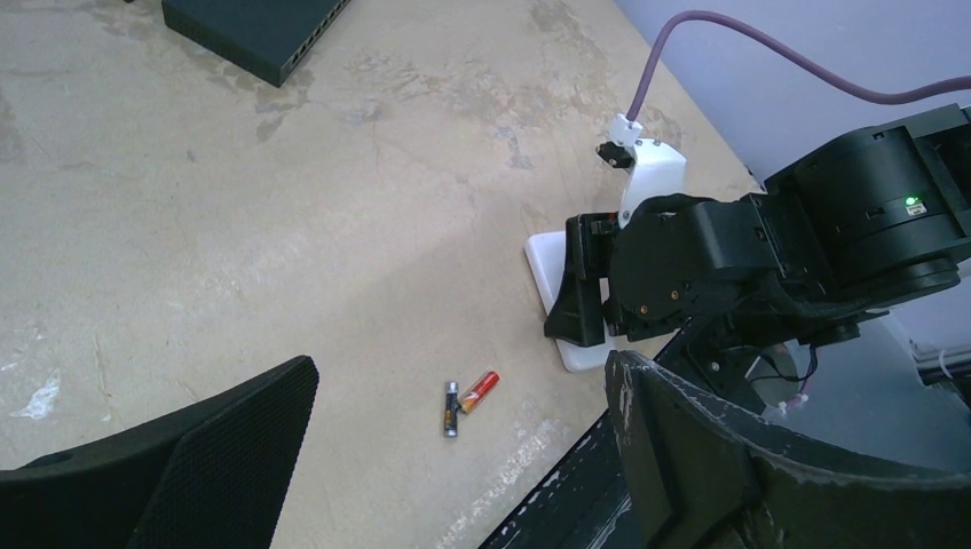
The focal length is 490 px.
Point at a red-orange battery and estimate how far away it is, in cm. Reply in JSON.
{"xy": [487, 382], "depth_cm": 40.2}
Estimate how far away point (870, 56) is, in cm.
59.2
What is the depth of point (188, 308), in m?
0.34
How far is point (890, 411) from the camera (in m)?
0.63
